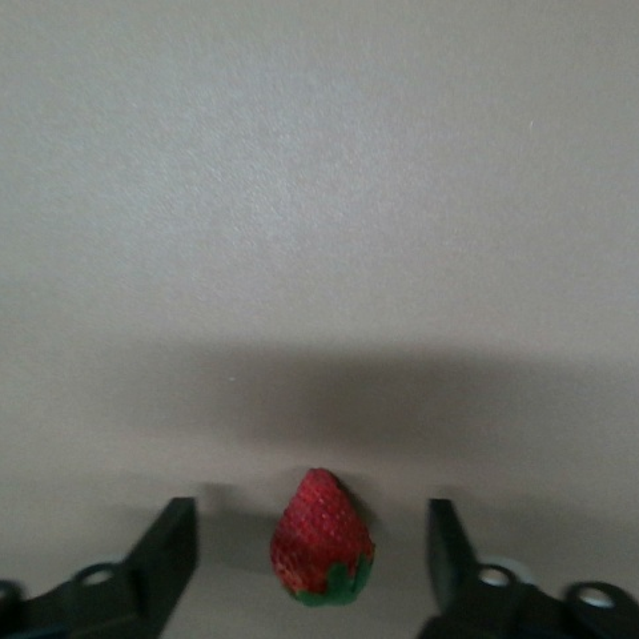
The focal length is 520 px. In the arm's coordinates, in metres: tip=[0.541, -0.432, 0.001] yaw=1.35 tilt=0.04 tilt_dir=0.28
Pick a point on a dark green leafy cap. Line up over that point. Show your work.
Dark green leafy cap: pixel (338, 586)
Where the gripper would land: (311, 520)
Offset right in the image: about 0.009 m
Offset up in the image: about -0.012 m
Image right, in the arm's axes = (cos(yaw), sin(yaw)) = (cos(1.35), sin(1.35)) = (0.219, 0.976)
Image up, in the arm's axes = (-sin(yaw), cos(yaw)) = (-0.976, 0.219)
Move = offset right * image right + offset up * image up = 0.009 * (0.219, 0.976) + (-0.012) * (-0.976, 0.219) = (0.014, 0.006) m
New position = tip + move = (0.541, -0.432) + (0.014, 0.006) = (0.555, -0.426) m
Distance to move = sqrt(0.014^2 + 0.006^2) = 0.015 m
Lined up already (within 0.02 m)? 0.015 < 0.02, so yes
